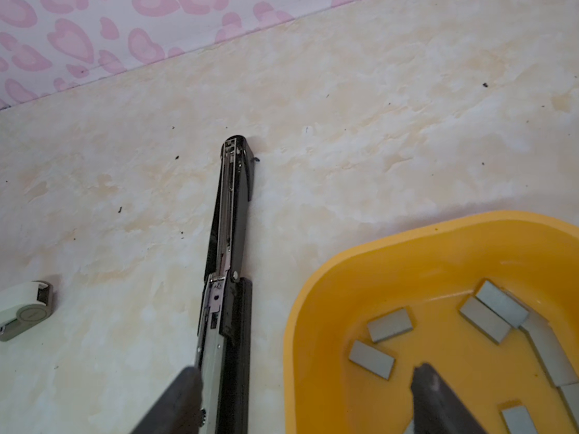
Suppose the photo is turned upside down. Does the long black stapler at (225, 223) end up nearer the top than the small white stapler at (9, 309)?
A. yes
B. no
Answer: B. no
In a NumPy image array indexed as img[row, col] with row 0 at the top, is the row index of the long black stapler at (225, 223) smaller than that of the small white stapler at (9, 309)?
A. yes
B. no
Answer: A. yes
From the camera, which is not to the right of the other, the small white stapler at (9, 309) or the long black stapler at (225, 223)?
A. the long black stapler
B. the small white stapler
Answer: B. the small white stapler
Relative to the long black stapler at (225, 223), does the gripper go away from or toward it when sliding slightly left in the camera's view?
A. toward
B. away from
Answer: A. toward
